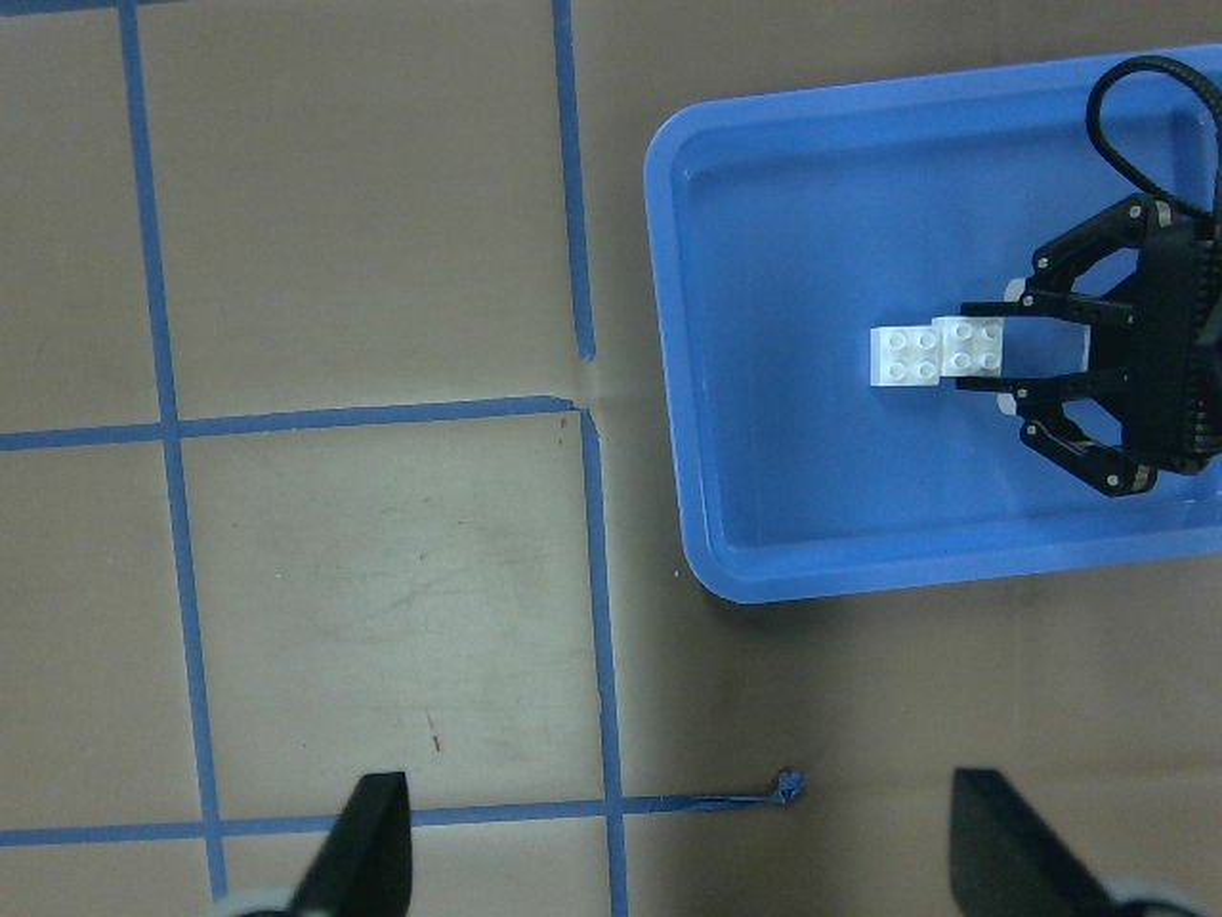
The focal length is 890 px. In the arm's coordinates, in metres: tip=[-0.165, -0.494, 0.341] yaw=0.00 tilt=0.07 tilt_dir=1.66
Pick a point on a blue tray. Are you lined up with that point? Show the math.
Blue tray: at (821, 214)
Where the gripper would land: (646, 535)
Offset right in the picture ≈ 0.100 m
Offset up in the picture ≈ 0.178 m
Picture right, in the arm's axes = (cos(yaw), sin(yaw)) = (cos(0.00), sin(0.00)) = (1.000, 0.000)
Picture up, in the arm's axes = (-sin(yaw), cos(yaw)) = (0.000, 1.000)
Move = offset right * picture right + offset up * picture up = 0.100 * (1.000, 0.000) + 0.178 * (0.000, 1.000) = (0.100, 0.178) m
New position = tip + move = (-0.165, -0.494) + (0.100, 0.178) = (-0.065, -0.316) m
Distance to move = sqrt(0.100^2 + 0.178^2) = 0.204 m
Lined up (within 0.02 m)? 0.204 >= 0.02, so no
